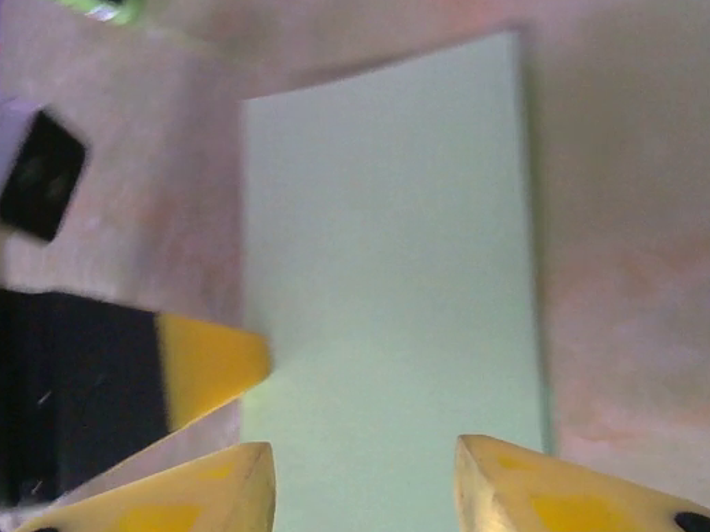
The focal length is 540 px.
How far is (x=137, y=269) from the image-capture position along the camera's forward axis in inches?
12.48

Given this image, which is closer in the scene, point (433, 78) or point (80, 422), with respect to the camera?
point (80, 422)

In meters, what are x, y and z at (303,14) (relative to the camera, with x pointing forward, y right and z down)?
(0.228, -0.022, -0.109)

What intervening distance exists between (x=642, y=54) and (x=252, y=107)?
0.547 ft

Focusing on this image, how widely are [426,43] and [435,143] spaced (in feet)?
0.119

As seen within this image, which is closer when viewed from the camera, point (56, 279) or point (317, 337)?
point (317, 337)

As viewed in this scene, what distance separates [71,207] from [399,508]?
1.094ft

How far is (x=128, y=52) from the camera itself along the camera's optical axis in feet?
1.125

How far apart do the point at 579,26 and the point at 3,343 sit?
0.191 meters

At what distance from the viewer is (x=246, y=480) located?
0.252 feet

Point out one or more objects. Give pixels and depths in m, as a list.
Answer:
- small white cap (0, 165): 0.167 m
- paper (391, 268): 0.189 m

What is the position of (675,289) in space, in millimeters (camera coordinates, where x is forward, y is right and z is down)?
(130, 78, 6)

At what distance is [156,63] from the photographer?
1.032ft

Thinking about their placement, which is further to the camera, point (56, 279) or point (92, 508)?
point (56, 279)

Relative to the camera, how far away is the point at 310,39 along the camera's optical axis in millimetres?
224

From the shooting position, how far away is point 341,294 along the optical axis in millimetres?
205

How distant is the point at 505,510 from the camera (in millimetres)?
66

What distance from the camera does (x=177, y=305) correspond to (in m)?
0.285
